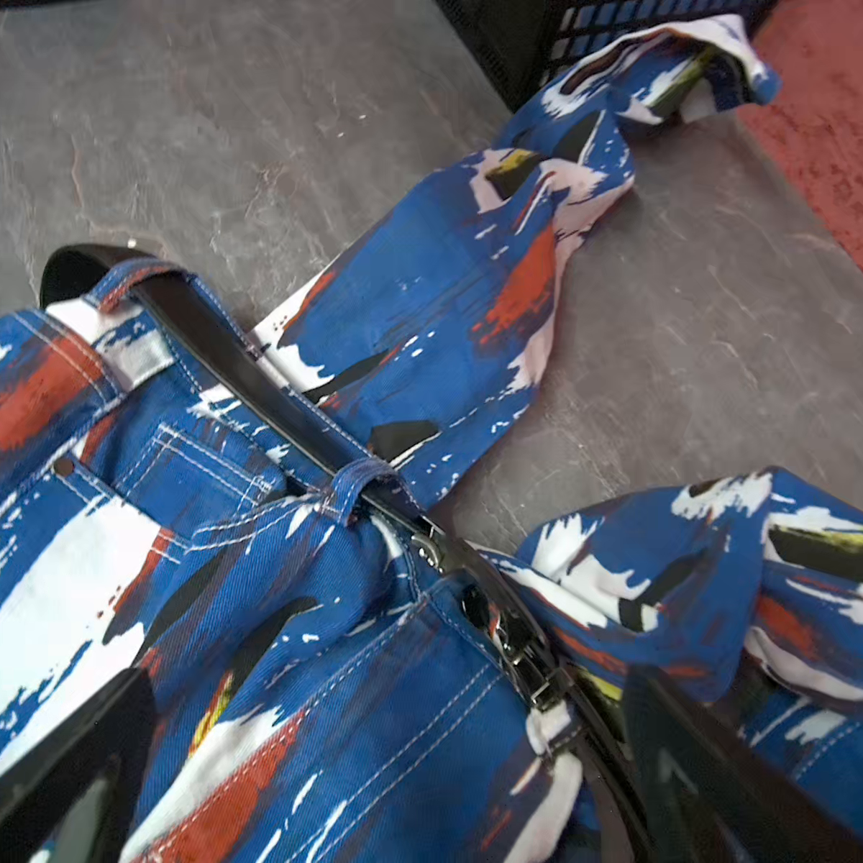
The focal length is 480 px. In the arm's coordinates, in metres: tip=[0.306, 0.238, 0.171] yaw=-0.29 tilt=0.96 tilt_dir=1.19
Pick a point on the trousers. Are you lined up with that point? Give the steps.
Trousers: pixel (113, 526)
Where the gripper would land if it went straight down: (350, 700)
Offset right in the image ~ -0.099 m
Offset up in the image ~ 0.057 m
Image right, in the arm's axes = (cos(yaw), sin(yaw)) = (cos(-0.29), sin(-0.29)) = (0.958, -0.286)
Image up, in the arm's axes = (-sin(yaw), cos(yaw)) = (0.286, 0.958)
Move = offset right * image right + offset up * image up = -0.099 * (0.958, -0.286) + 0.057 * (0.286, 0.958) = (-0.079, 0.083) m
Goal = tip + move = (0.306, 0.238) + (-0.079, 0.083) = (0.227, 0.321) m
Length of the move = sqrt((-0.079)**2 + 0.083**2) = 0.115 m
Lined up (within 0.02 m)? 0.115 >= 0.02, so no
